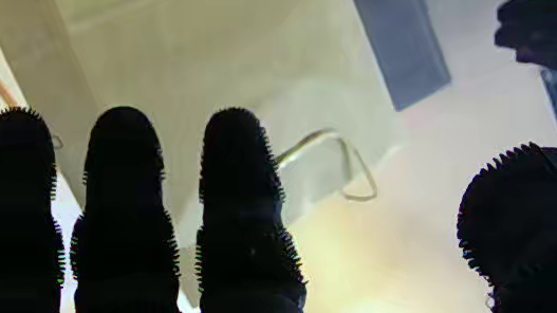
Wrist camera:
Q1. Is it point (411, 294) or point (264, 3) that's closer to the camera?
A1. Point (264, 3).

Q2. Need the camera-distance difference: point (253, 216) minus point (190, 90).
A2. About -0.208 meters.

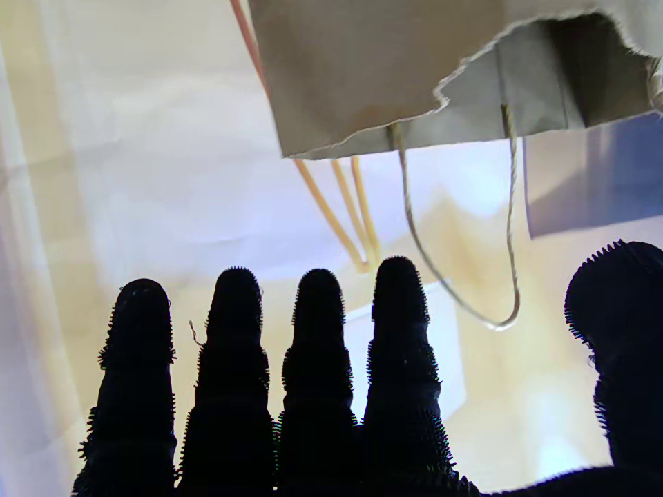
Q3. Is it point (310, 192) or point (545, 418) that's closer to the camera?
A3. Point (310, 192).

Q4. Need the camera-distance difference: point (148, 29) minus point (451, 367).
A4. About -0.139 meters.

